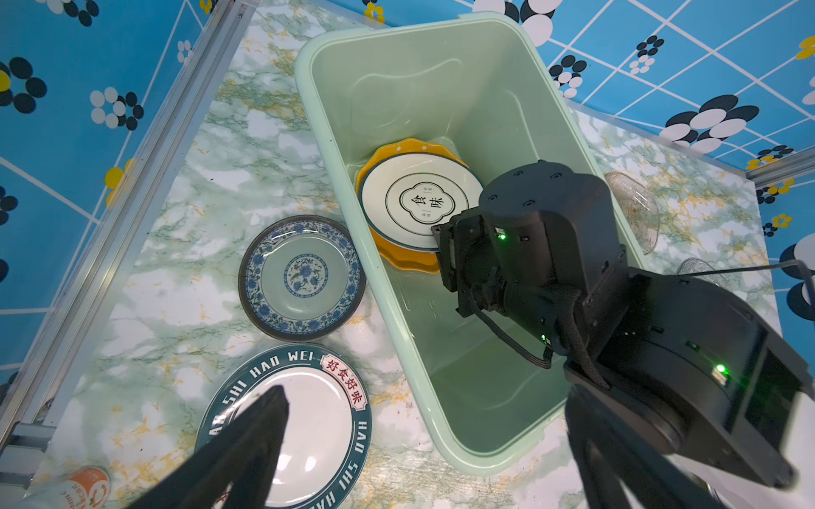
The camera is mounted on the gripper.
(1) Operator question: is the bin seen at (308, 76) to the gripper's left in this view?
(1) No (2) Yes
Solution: 2
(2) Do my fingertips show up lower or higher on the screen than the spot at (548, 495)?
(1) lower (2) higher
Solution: 2
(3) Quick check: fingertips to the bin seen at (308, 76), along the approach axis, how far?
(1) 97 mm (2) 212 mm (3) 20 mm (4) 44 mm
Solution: 2
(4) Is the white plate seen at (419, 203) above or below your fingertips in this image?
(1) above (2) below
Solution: 1
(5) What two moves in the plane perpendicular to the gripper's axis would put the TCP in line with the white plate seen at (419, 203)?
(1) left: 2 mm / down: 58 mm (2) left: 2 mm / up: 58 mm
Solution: 1
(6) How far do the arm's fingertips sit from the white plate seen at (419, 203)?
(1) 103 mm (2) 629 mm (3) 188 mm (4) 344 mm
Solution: 4
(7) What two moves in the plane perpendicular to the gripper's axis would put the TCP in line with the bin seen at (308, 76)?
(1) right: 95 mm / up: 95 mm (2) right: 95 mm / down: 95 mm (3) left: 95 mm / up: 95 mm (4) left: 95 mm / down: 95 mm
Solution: 3
